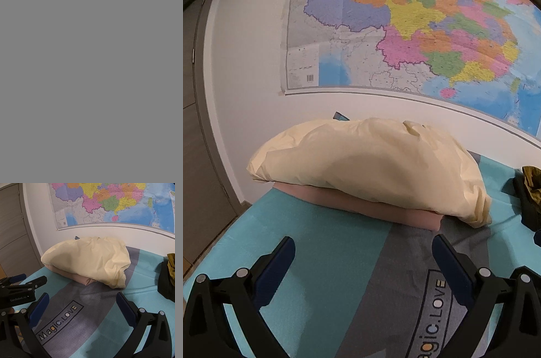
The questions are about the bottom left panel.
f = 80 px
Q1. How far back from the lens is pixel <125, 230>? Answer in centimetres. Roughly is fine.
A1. 31 centimetres.

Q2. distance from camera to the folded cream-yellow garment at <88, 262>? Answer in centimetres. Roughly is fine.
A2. That's 23 centimetres.

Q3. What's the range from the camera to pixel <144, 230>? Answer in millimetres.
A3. About 253 millimetres from the camera.

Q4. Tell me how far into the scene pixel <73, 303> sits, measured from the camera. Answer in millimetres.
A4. Pixel <73, 303> sits about 207 millimetres away.

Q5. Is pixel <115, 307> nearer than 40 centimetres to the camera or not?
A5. Yes.

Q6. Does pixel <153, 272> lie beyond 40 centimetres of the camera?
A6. No.

